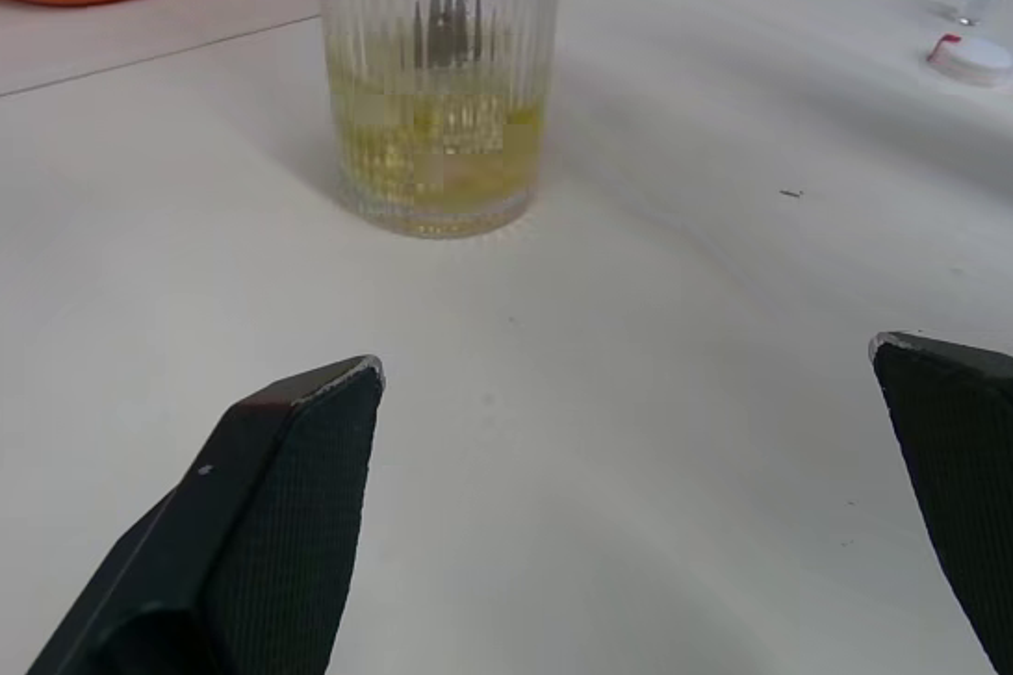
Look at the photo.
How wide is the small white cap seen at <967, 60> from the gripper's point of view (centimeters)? ~3.8 cm
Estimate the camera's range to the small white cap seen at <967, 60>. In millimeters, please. ~361 mm
